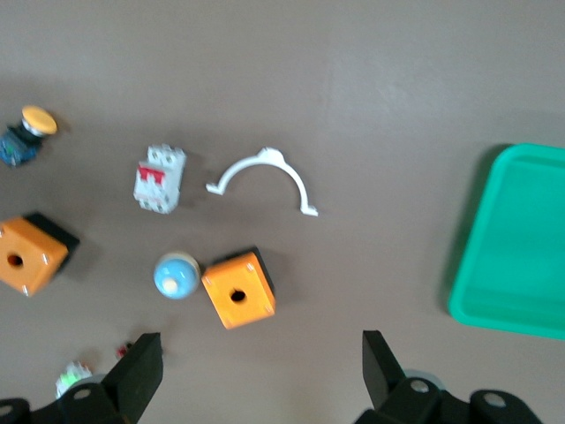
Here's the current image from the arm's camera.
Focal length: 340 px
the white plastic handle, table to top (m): 0.019
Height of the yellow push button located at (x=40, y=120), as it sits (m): 0.032
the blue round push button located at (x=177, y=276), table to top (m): 0.044
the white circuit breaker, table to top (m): 0.068
